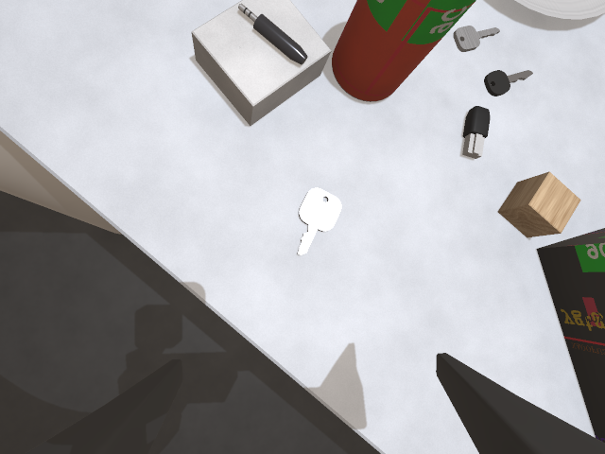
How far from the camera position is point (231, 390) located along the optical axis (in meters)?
0.845

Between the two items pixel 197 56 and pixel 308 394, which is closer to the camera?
pixel 197 56

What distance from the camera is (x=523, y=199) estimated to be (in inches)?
10.16

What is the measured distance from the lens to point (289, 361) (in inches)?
9.20

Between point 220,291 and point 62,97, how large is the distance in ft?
0.505

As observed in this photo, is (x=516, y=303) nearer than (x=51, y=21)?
No

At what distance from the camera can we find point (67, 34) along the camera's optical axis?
0.233 metres

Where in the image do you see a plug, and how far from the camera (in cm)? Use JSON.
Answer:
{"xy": [276, 36], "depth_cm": 21.7}

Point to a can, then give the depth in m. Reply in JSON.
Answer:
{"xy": [389, 43], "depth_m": 0.201}

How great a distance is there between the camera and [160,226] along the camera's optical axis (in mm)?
229

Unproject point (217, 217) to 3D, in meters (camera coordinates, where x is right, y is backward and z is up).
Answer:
(-0.054, -0.237, 0.006)

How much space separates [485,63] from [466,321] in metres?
0.199

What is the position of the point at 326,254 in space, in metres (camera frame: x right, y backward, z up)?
(0.016, -0.247, -0.019)

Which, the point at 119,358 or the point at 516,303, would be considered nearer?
the point at 516,303

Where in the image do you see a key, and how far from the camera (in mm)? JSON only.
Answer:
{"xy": [318, 215], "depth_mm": 246}

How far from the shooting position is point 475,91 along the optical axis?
287 millimetres

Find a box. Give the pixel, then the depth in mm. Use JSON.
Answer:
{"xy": [256, 59], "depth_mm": 222}

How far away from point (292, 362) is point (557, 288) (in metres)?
0.199

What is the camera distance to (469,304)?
0.263 meters

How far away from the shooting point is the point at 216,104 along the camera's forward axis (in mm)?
246

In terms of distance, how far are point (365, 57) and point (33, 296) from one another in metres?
0.875

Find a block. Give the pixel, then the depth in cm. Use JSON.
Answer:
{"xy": [540, 205], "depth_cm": 24.9}
